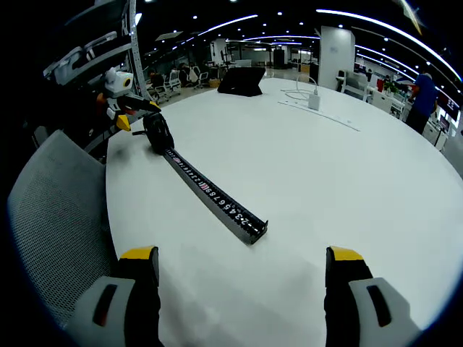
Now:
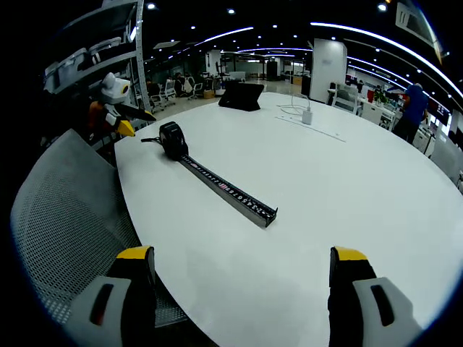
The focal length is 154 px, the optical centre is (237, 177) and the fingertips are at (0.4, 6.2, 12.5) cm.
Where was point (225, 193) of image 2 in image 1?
[205, 195]
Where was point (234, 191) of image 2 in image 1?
[216, 194]
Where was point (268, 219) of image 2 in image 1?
[255, 234]
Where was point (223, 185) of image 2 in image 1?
[204, 185]
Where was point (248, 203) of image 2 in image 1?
[231, 210]
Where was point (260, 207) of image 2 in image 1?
[246, 217]
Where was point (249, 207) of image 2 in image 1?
[231, 217]
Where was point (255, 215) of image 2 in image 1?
[239, 227]
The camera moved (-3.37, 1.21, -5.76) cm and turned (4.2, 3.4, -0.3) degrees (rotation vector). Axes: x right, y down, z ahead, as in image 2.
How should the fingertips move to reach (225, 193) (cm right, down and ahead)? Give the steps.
In image 1: (205, 195)
Lens distortion: small
Corrected for the turn = (205, 195) rotated by (-4.2, -3.4, 0.3) degrees = (195, 207)
Parallax in x = 195 - 225 = -30 px
Pixels from centre = 195 - 237 = -42 px
Depth = (focal length * move right - pixels from centre * move ahead) / parallax = (154 * (-3.37) - (-42) * (-5.76)) / (-30) = (-518.98 - 241.92) / (-30) = -760.9 / (-30) = 25.4 cm
Right of the camera = (x - centre x) * depth / focal length = (225 - 237) * 25.4 / 154 = -2.0 cm
Down from the camera = (y - centre y) * depth / focal length = (193 - 177) * 25.4 / 154 = 2.6 cm
From the fingertips = (right, down, depth) - fingertips = (-2.0, 2.6, 25.4) - (0.4, 6.2, 12.5) = (-2.4, -3.6, 12.9) cm
Would closing now pinch that exact spot? no
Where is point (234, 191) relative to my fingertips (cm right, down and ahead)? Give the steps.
In image 1: (216, 194)
Lens distortion: small
Corrected for the turn = (216, 194) rotated by (-4.2, -3.4, 0.3) degrees = (206, 206)
Parallax in x = 206 - 234 = -28 px
Pixels from centre = 206 - 237 = -31 px
Depth = (focal length * move right - pixels from centre * move ahead) / parallax = (154 * (-3.37) - (-31) * (-5.76)) / (-28) = (-518.98 - 178.56) / (-28) = -697.54 / (-28) = 24.9 cm
Right of the camera ≈ -0.4 cm
Down from the camera ≈ 2.4 cm
From the fingertips = (right, down, depth) - fingertips = (-0.4, 2.4, 24.9) - (0.4, 6.2, 12.5) = (-0.8, -3.8, 12.4) cm
Would closing now pinch that exact spot? no
